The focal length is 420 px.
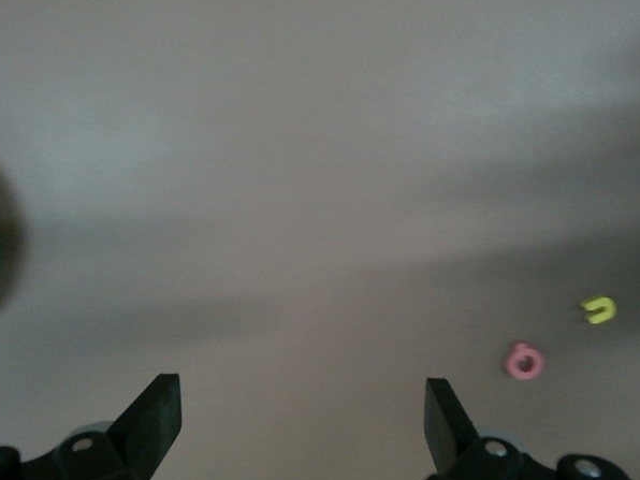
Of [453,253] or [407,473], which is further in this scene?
[407,473]

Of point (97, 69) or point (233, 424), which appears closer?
point (97, 69)

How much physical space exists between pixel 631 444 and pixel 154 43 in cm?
59.5

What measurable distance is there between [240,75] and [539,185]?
0.917ft

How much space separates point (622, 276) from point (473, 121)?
0.21 metres

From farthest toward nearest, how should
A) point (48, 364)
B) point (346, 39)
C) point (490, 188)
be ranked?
point (48, 364)
point (490, 188)
point (346, 39)

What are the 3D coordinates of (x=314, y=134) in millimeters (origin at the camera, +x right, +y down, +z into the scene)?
(-5, -90, 359)

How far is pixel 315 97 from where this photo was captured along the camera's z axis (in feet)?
1.16

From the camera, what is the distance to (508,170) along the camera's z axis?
0.37 meters

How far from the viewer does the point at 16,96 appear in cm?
35.1

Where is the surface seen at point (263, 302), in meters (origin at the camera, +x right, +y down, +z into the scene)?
(-0.052, 0.058, 0.386)

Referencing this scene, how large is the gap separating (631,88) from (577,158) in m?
0.07

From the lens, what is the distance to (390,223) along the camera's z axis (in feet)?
1.23

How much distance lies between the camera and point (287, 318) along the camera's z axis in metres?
0.39

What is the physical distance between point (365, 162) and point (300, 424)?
0.856 ft

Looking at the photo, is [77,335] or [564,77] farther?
[77,335]

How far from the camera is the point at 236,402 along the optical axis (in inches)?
15.91

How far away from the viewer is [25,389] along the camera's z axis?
39.9 cm

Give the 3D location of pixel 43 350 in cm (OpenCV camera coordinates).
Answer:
(-25.9, 10.4, 39.2)

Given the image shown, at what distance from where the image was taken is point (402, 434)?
413 mm

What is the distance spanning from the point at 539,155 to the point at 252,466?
405 mm

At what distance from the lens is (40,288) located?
381 millimetres

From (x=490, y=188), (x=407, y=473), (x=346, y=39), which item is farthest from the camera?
(x=407, y=473)
